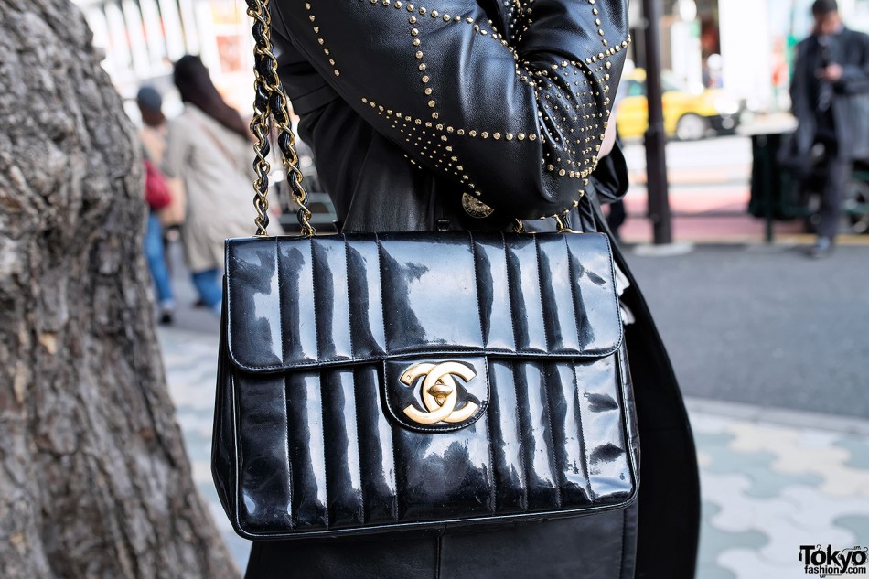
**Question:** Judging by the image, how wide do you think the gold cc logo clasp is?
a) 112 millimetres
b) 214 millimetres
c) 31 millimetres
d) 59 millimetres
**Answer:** d

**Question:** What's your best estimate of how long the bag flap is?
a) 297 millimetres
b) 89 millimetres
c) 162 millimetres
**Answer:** a

